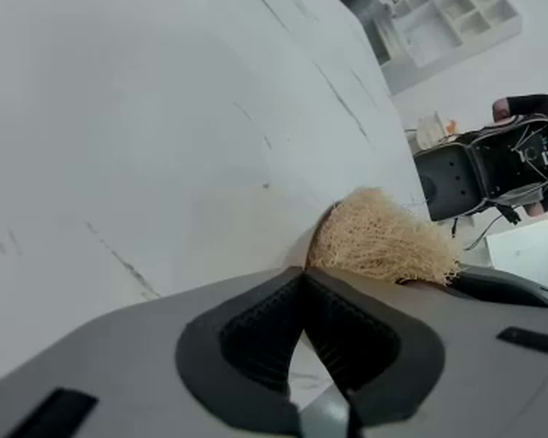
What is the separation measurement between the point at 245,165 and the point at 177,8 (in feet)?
0.482

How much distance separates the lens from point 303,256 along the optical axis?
17.6 centimetres

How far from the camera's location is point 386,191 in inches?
12.05

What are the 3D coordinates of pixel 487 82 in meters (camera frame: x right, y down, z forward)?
(1.974, -1.133, 1.188)

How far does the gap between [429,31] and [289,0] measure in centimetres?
247.9

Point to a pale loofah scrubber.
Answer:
(379,240)

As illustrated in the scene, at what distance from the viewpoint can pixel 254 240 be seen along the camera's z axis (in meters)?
0.149

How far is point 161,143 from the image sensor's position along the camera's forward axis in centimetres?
11.6

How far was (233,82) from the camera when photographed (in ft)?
0.501

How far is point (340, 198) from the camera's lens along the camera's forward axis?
0.726ft

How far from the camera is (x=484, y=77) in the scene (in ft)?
3.914

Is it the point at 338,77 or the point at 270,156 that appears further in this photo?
the point at 338,77

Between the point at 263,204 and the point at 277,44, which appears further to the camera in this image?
the point at 277,44

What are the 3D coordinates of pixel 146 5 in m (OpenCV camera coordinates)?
(-0.105, -0.151, 0.104)

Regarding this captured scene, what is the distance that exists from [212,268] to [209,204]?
0.122ft

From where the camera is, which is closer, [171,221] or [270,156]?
[171,221]

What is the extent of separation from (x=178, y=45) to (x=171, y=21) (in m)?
0.027

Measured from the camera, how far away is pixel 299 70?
0.212m
